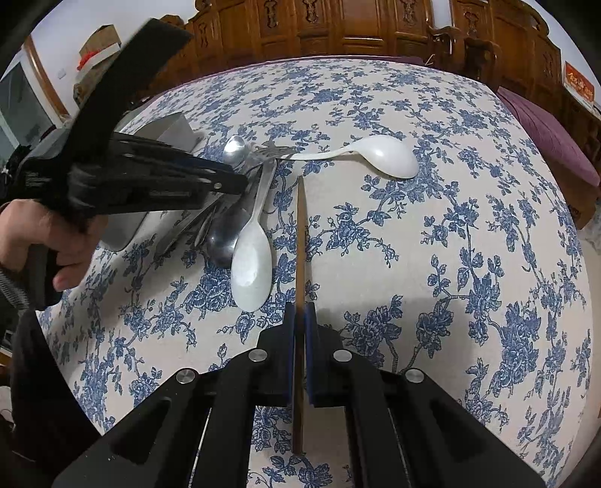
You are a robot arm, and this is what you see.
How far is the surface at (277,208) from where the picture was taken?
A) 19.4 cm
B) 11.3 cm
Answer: A)
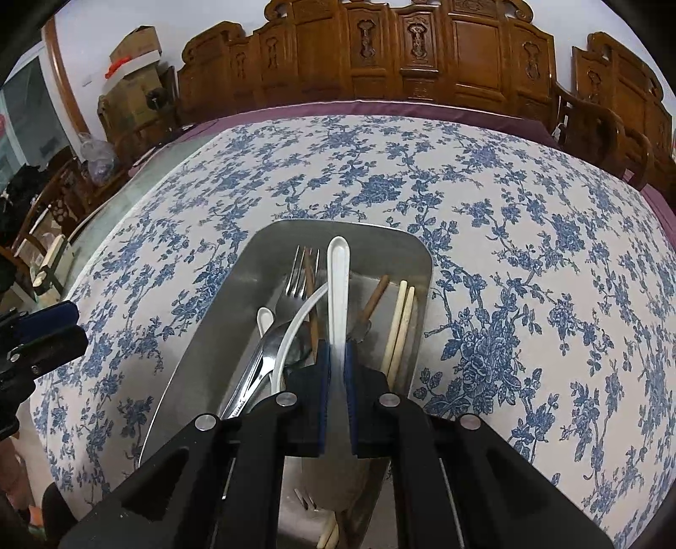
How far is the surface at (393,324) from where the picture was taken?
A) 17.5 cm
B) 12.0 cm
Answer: A)
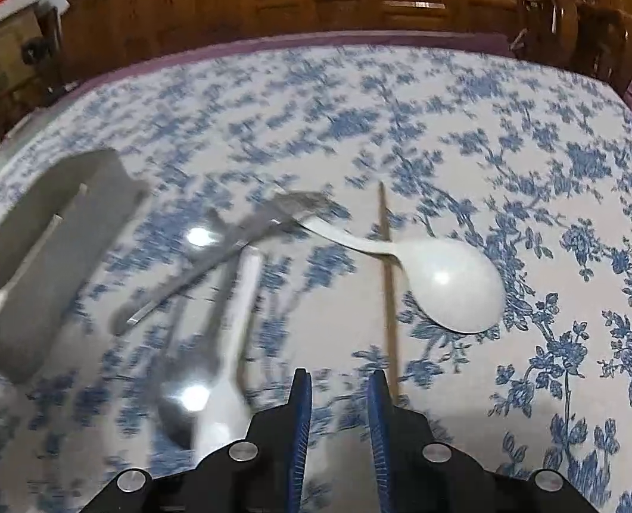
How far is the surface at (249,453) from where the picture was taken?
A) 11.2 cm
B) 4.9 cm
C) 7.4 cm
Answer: C)
